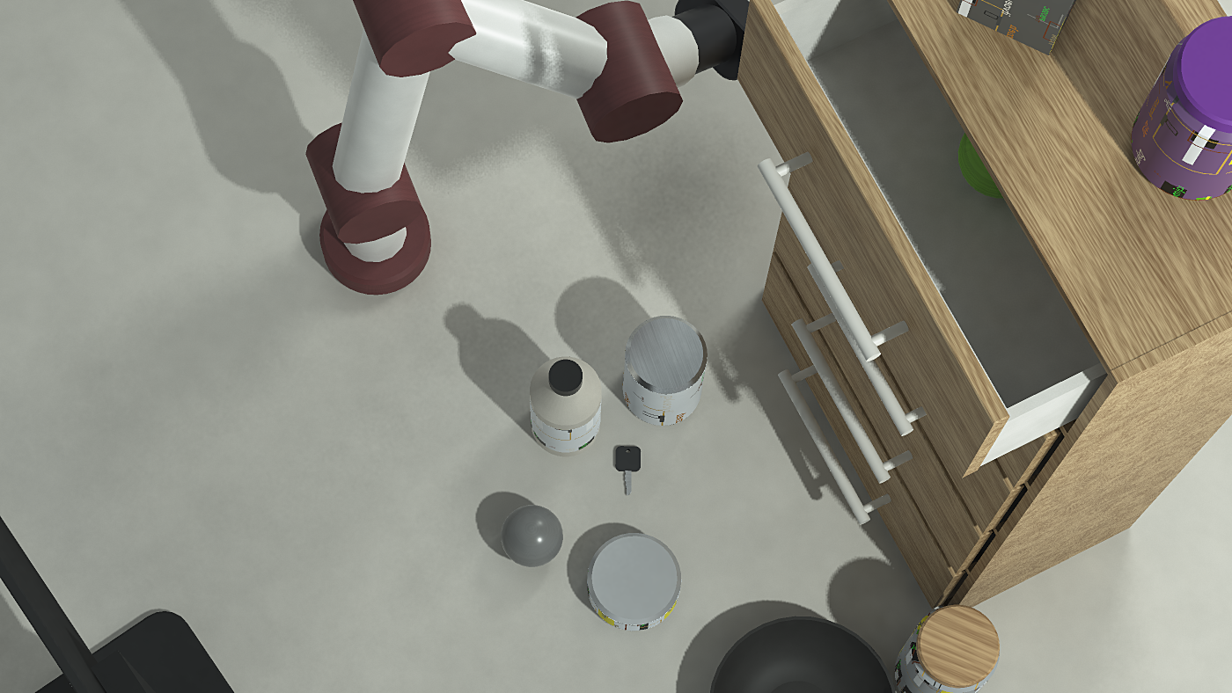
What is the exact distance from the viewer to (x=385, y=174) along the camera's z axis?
212.6 cm

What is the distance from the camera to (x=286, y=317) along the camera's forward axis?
91.78 inches

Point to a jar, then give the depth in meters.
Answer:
[949, 652], 2.102 meters

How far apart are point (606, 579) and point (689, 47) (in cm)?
50.4

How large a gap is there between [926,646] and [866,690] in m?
0.127

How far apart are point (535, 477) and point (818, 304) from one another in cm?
33.2

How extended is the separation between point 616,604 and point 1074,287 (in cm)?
74.9

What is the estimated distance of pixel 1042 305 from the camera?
1727mm

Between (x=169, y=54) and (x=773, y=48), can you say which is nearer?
(x=773, y=48)

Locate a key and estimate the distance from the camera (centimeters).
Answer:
(627, 463), 228.9 centimeters

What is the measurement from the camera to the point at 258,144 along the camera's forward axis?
7.826 feet

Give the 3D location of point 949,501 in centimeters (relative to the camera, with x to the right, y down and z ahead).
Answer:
(27.3, 12.7, 202.4)

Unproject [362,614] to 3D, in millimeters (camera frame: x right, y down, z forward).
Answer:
(-231, 244, 2244)

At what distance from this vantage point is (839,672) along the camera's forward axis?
2.224 m

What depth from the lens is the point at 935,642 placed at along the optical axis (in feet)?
6.905

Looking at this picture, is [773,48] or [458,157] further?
[458,157]

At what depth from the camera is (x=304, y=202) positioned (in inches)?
93.21

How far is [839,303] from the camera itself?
1652 millimetres

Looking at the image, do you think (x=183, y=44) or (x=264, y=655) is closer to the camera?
(x=264, y=655)
